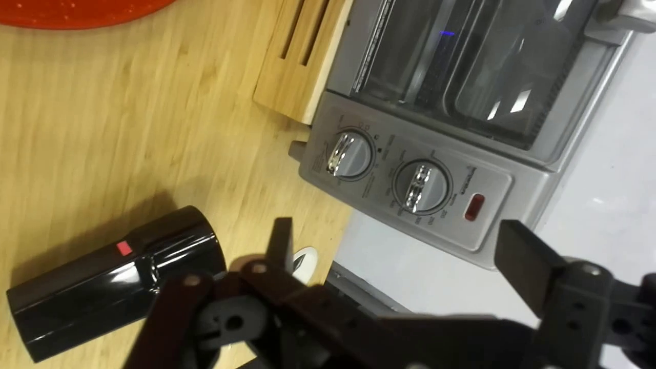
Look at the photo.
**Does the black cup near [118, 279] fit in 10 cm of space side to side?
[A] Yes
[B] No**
[A]

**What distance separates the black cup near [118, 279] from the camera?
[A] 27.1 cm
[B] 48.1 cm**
[A]

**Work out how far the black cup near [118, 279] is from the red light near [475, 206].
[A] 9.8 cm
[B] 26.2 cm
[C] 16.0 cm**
[B]

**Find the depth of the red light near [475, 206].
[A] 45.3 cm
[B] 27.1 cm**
[B]

